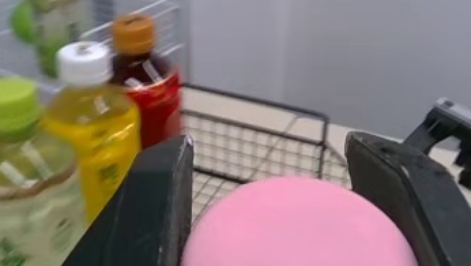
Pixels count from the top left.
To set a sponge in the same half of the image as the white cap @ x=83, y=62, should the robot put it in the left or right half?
Left.
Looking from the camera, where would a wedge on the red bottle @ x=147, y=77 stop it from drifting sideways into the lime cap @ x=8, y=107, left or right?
Left.
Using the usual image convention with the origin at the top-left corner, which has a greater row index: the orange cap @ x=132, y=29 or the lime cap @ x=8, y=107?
The lime cap.
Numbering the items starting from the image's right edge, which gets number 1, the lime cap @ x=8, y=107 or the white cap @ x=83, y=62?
The white cap.
